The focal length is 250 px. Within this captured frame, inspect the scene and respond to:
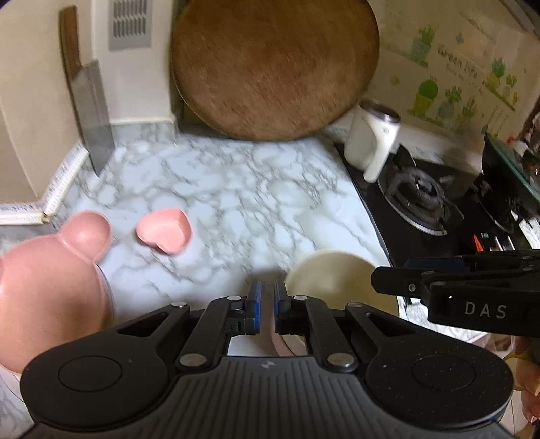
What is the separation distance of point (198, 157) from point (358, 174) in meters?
0.320

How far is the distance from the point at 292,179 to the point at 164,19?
0.365 meters

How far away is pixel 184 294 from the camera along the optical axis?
277mm

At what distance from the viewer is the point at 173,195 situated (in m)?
0.375

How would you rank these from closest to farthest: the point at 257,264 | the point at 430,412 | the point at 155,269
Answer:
1. the point at 430,412
2. the point at 155,269
3. the point at 257,264

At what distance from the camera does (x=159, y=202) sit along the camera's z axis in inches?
14.17

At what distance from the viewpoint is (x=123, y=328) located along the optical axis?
72 millimetres

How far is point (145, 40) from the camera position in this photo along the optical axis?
0.296 metres

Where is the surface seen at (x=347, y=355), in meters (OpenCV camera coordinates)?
(0.022, 0.036, 0.060)

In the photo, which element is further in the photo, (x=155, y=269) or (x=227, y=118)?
(x=227, y=118)

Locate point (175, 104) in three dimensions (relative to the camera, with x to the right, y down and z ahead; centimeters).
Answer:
(-17.8, -23.3, 42.7)

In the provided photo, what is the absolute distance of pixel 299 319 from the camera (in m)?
0.104

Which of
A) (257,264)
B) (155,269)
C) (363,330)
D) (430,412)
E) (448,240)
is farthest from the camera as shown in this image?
(448,240)

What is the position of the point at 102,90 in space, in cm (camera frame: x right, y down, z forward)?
(-29.1, -23.8, 32.9)

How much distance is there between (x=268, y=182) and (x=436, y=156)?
0.632 metres

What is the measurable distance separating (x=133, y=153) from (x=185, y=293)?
1.018 ft

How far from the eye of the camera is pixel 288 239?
0.357 meters

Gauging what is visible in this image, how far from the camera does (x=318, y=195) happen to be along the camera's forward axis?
1.418 feet

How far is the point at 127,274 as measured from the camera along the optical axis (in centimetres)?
27.6

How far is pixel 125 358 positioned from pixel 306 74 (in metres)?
0.474

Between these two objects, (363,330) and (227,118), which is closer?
(363,330)

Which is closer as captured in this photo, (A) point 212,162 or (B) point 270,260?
(B) point 270,260

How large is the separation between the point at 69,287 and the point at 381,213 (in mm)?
486
